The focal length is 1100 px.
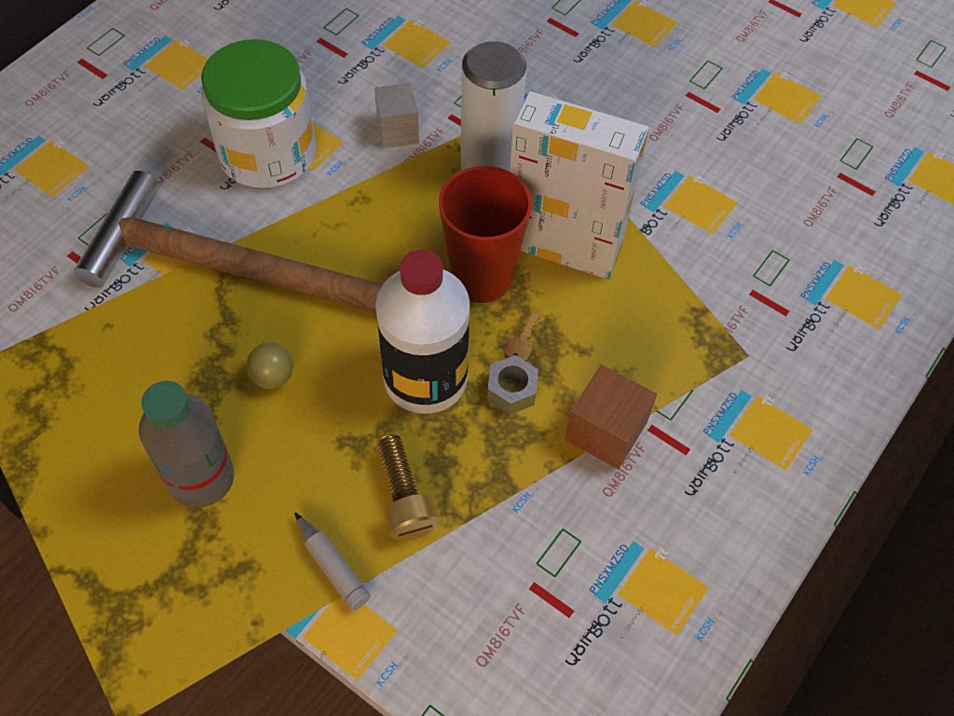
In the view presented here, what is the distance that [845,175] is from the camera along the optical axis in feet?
3.333

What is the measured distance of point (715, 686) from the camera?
2.553 feet

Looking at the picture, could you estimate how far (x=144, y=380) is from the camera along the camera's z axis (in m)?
0.891

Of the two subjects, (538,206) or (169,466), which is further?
(538,206)

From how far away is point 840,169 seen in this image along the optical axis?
3.345ft

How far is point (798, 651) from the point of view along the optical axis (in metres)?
1.515

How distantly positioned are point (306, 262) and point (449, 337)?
0.713 feet

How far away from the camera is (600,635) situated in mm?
795

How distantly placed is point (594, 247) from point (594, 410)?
16.0cm

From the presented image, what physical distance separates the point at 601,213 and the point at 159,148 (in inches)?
16.66

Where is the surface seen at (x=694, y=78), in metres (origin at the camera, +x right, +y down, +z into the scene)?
(0.213, -0.273, 1.073)

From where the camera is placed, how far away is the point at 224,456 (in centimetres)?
81.5

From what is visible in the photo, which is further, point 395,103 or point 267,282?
point 395,103

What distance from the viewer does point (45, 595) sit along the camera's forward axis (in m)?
1.532

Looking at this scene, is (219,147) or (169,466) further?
(219,147)

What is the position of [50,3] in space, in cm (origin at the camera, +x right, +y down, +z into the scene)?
(-43.6, -36.3, 112.1)

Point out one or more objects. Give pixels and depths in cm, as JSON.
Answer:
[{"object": "can", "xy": [490, 103], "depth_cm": 89.9}, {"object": "jar", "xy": [258, 113], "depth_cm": 91.0}]

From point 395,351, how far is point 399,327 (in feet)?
0.096
